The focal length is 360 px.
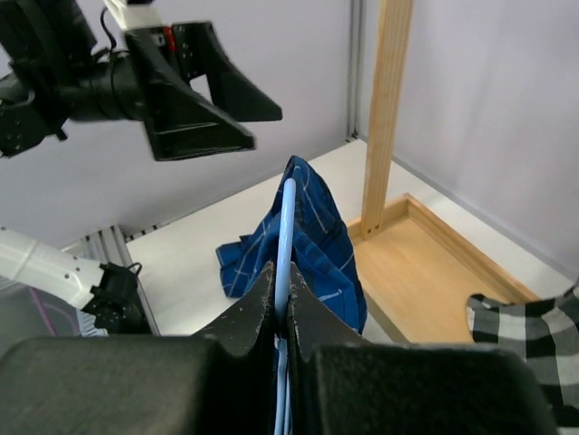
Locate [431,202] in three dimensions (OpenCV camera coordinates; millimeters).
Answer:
(343, -43, 849)

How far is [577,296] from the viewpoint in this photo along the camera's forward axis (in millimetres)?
489

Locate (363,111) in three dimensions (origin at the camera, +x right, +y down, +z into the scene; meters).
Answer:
(0.217, -0.318, 1.039)

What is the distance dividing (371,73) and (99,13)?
64.6 centimetres

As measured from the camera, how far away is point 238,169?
97.1 centimetres

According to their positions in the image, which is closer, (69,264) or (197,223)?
(69,264)

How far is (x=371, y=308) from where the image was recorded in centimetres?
64.2

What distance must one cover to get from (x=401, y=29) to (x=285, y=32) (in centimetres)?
41.3

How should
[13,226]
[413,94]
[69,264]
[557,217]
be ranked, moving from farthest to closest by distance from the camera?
[413,94] > [13,226] > [557,217] > [69,264]

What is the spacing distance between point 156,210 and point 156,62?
0.705 meters

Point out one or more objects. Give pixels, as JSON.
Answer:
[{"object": "light-blue wire hanger", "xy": [287, 217]}]

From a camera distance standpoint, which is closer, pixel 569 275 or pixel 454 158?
pixel 569 275

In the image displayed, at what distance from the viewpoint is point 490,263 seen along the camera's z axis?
649 mm

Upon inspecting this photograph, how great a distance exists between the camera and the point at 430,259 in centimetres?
72.1

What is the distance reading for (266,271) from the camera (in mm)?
131

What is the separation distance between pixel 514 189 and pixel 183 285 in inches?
28.04

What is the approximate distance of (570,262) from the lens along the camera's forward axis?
685 millimetres

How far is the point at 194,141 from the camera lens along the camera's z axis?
0.941ft
